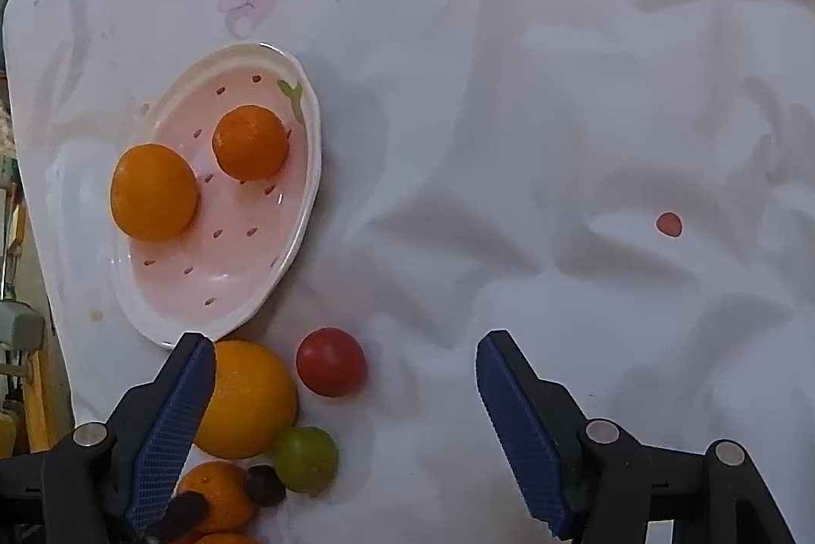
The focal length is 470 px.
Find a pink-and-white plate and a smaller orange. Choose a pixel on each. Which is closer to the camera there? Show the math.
Pink-and-white plate: at (204, 281), depth ≈ 28.7 cm
Smaller orange: at (251, 139), depth ≈ 25.2 cm
Compare the depths: 25.2 < 28.7
Closer to the camera: smaller orange
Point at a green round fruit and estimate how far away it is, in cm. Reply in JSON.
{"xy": [307, 453], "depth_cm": 19.3}
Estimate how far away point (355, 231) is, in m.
0.21
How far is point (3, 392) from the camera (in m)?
1.67
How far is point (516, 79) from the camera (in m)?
0.19
